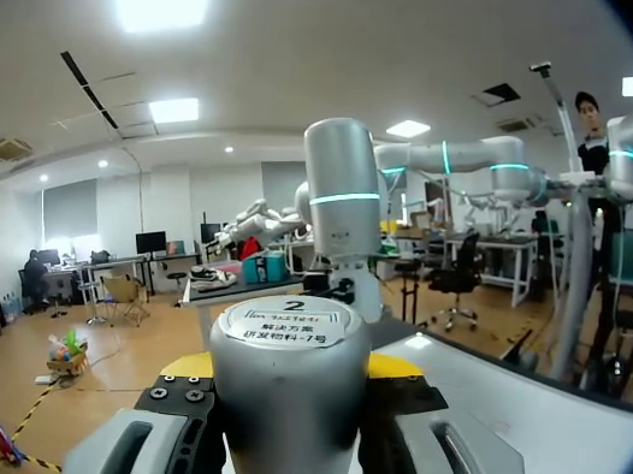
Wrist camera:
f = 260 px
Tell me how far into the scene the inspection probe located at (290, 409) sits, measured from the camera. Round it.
Its depth is about 0.06 m.
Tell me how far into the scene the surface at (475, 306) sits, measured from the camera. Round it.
Its depth is about 2.56 m.
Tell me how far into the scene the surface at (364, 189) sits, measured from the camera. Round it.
Its depth is about 0.32 m.
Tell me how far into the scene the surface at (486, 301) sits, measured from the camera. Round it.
Its depth is about 2.64 m.
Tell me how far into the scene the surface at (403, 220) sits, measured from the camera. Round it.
Its depth is about 4.91 m.
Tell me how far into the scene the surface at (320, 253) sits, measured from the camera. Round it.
Its depth is about 0.35 m.
